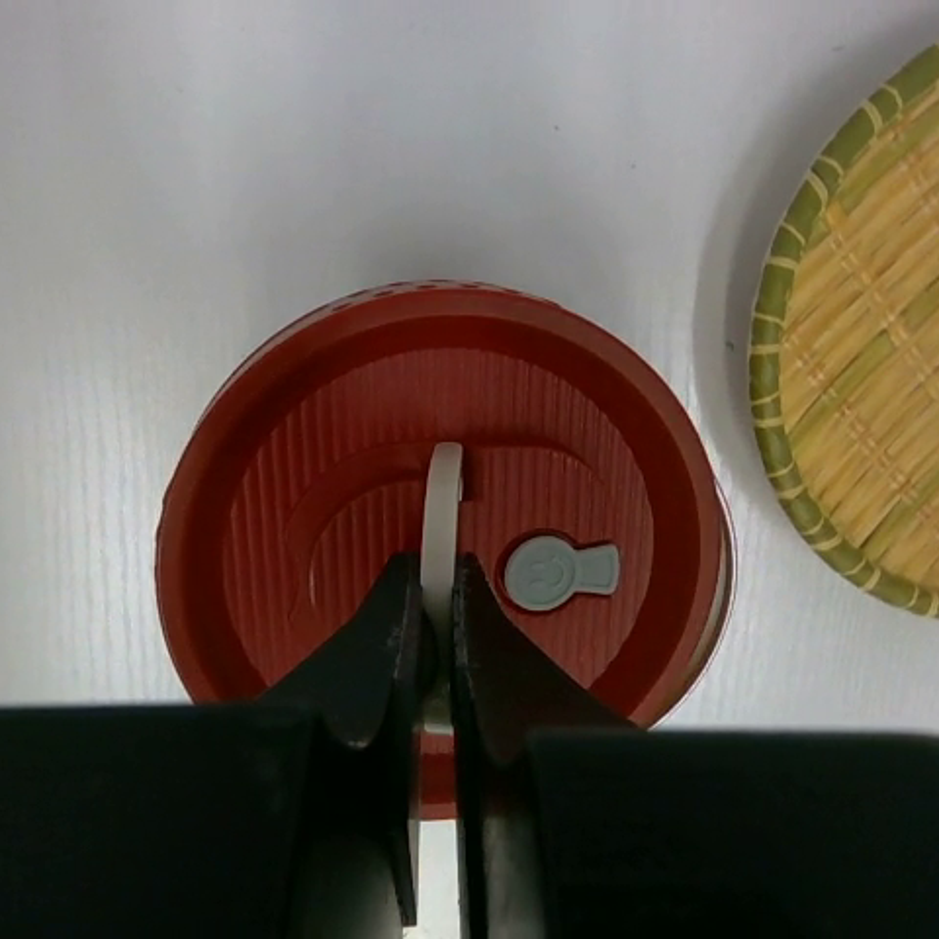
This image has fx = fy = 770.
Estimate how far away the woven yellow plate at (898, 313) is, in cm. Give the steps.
True span ≈ 15.0 cm
Edge pixels: (896, 75), (896, 605)
Span in the image = 605 - 75 = 530 px
Distance from the camera = focal length × true span / span in the image = 770 × 15.0 / 530 = 21.8 cm
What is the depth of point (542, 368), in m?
0.15
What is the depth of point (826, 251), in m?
0.21
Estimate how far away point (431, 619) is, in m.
0.11
